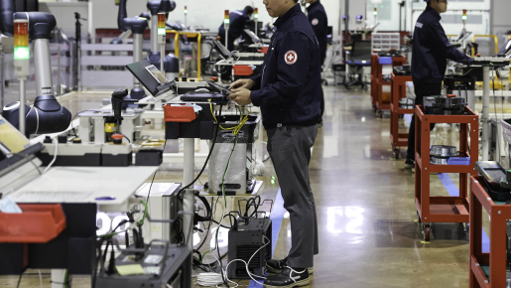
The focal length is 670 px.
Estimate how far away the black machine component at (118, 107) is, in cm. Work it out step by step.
Edge pixels: (126, 88), (116, 131)
Actual span: about 35.9 cm
Span in pixels = sqrt((126 - 116)^2 + (131 - 88)^2) = 44 px
Depth = focal length * actual span / span in pixels = 670 * 35.9 / 44 = 546.7 cm
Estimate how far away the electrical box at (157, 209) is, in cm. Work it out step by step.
Edge pixels: (158, 182), (158, 239)
Actual span: about 29.7 cm
Span in pixels = 239 - 182 = 57 px
Depth = focal length * actual span / span in pixels = 670 * 29.7 / 57 = 349.1 cm
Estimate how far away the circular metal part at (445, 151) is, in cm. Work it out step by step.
Edge pixels: (429, 151), (457, 151)
Actual span: about 21.0 cm
Span in pixels = 457 - 429 = 28 px
Depth = focal length * actual span / span in pixels = 670 * 21.0 / 28 = 502.5 cm
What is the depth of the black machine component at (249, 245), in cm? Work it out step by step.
Edge pixels: (248, 217), (248, 278)
Actual span: about 35.3 cm
Span in pixels = 278 - 217 = 61 px
Depth = focal length * actual span / span in pixels = 670 * 35.3 / 61 = 387.7 cm
